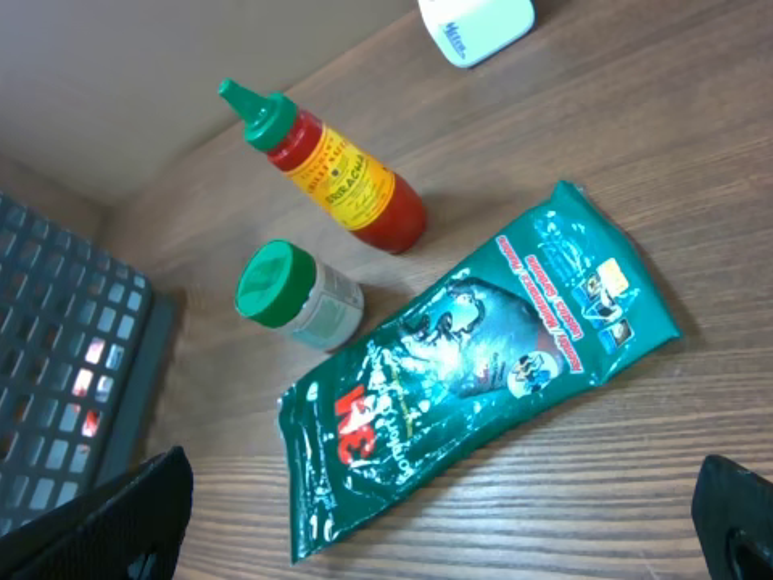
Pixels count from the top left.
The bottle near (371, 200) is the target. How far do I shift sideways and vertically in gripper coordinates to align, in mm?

55 mm to the left / 31 mm down.

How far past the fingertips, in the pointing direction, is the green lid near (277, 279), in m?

0.276 m.

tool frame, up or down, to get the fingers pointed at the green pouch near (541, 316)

Down.

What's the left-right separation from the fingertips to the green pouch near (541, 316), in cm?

6.0 cm to the right.

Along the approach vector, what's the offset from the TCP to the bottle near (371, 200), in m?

0.311 m.

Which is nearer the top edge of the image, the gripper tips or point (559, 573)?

The gripper tips.

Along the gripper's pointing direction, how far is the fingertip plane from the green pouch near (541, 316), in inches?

8.4 in.

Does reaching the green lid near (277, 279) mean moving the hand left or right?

Left.

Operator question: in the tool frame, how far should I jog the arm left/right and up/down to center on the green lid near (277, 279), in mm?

122 mm to the left / 81 mm down.

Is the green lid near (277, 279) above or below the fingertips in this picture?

Above.

